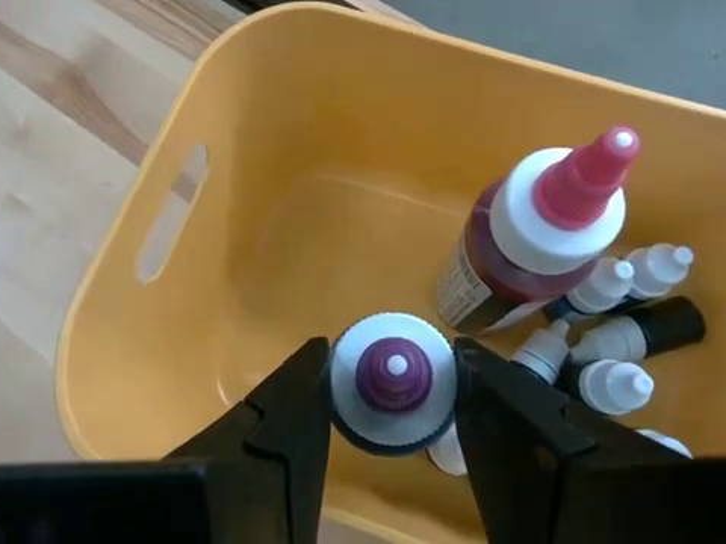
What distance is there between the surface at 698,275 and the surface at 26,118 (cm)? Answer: 29.4 cm or so.
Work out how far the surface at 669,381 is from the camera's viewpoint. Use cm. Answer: Looks like 19.1 cm.
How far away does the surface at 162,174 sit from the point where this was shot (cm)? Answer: The surface at 162,174 sits about 13.7 cm away.
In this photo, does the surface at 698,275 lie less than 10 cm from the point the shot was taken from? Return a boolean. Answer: False
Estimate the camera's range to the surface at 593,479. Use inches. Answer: Roughly 2.2 in from the viewpoint.
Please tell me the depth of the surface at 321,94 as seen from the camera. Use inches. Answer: About 6.9 in.
